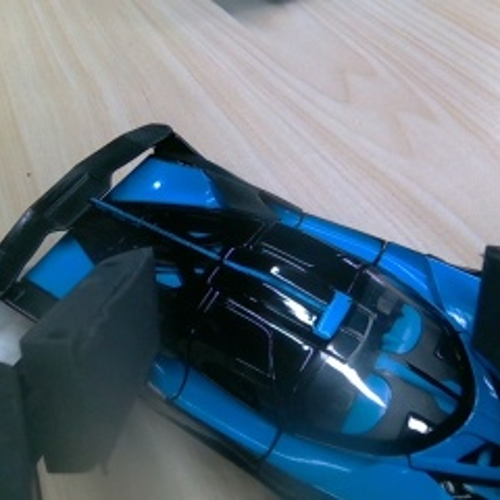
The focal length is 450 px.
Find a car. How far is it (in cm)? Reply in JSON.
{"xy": [321, 371], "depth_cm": 9.4}
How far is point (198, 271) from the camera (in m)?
0.107
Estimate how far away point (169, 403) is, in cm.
10.2
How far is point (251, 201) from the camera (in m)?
0.127
